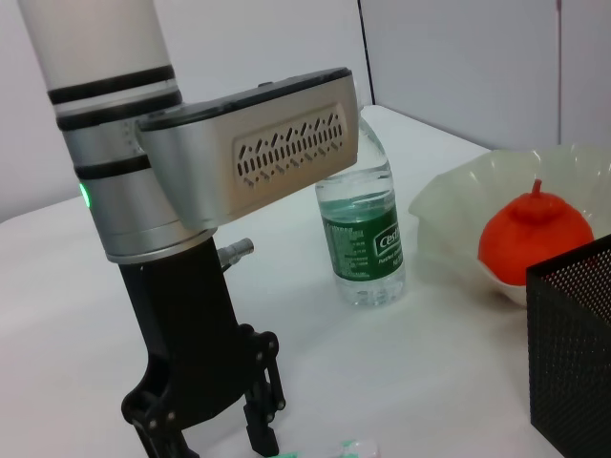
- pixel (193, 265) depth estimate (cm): 27
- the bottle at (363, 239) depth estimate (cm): 43
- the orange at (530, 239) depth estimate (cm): 42
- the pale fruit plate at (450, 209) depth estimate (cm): 51
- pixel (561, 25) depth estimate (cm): 54
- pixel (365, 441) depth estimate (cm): 35
